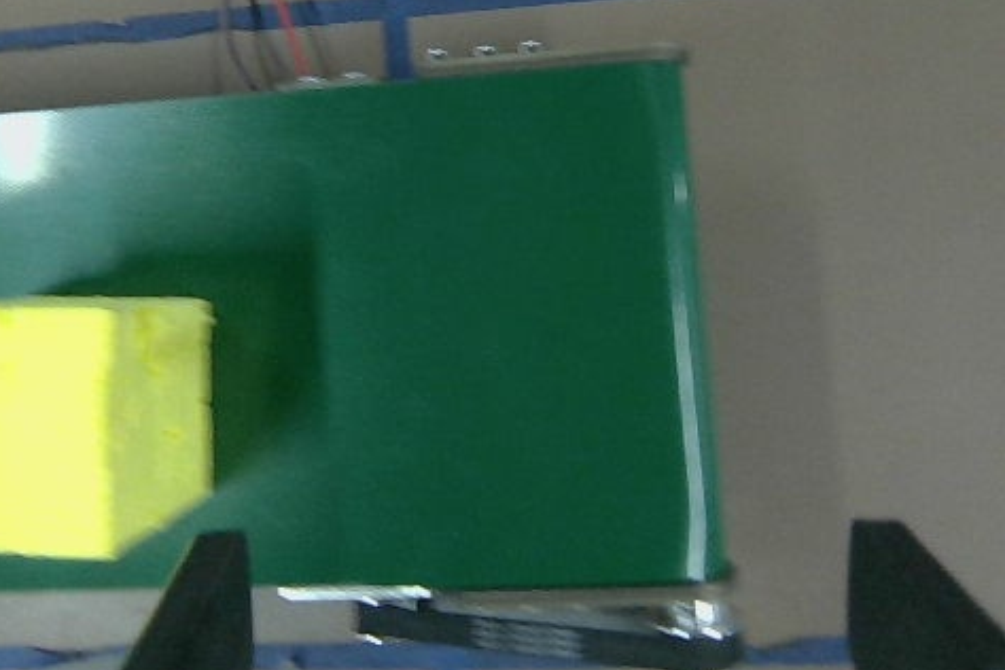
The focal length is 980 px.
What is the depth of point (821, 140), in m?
0.346
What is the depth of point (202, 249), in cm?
30.3
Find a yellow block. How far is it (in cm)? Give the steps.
Location: (47, 416)
Edges: (49, 556), (52, 297)
Span in pixels = √((52 − 49)² + (556 − 297)²) = 259 px
True span ≈ 6.5 cm
Distance from the camera = focal length × true span / span in pixels = 980 × 6.5 / 259 = 24.6 cm
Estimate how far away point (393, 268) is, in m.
0.295
